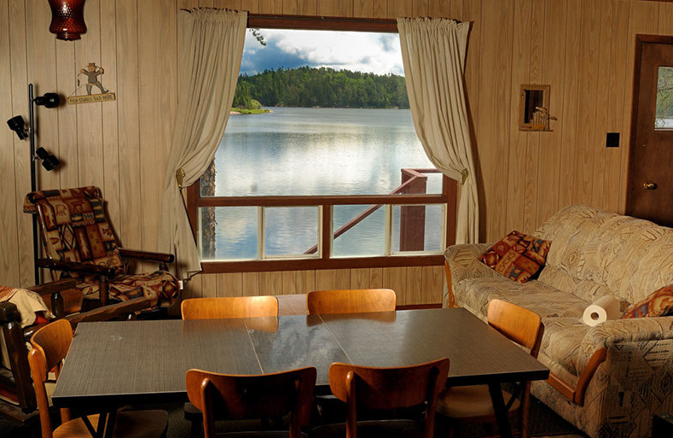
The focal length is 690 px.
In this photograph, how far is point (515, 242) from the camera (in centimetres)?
502

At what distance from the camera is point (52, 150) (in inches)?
200

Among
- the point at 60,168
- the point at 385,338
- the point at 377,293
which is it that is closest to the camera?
the point at 385,338

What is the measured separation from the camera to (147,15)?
5078mm

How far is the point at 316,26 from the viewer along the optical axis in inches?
212

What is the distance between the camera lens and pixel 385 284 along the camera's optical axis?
5.63m

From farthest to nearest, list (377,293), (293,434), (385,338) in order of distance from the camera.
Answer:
(377,293), (385,338), (293,434)

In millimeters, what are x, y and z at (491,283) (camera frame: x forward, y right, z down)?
(4724, 1067, 446)

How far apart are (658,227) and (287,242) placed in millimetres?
2718

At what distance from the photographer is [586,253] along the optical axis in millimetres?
4443

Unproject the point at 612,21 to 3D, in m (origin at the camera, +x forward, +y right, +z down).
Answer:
(5.84, 2.35, -1.68)

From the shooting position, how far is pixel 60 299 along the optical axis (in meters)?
3.47

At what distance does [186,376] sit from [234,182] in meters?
3.39

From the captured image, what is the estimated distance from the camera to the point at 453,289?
4998 millimetres

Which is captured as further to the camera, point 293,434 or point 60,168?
point 60,168

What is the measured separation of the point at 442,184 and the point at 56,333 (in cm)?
379

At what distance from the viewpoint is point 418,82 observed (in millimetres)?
5534

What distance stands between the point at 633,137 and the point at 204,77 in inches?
145

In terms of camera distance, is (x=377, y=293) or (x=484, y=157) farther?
(x=484, y=157)

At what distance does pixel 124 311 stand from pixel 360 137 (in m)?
2.50

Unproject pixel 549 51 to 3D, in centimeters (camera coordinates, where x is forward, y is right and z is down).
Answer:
(577, 179, -140)

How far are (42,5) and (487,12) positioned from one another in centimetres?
341

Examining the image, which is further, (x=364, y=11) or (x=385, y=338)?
(x=364, y=11)
